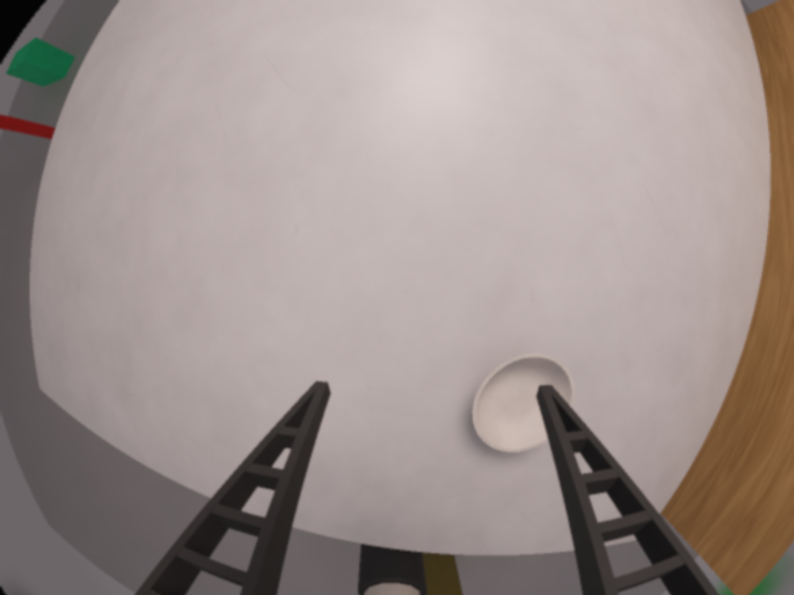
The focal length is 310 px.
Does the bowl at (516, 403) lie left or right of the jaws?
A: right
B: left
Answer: A
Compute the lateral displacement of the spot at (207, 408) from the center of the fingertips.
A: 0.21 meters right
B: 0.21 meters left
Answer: B
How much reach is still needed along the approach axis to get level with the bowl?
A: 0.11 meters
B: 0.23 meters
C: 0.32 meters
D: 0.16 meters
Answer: A
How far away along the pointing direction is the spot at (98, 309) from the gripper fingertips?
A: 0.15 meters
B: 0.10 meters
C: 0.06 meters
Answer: B
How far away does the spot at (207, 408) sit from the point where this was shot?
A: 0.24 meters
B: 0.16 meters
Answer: A
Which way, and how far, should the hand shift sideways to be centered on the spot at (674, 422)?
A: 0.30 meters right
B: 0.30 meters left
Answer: A
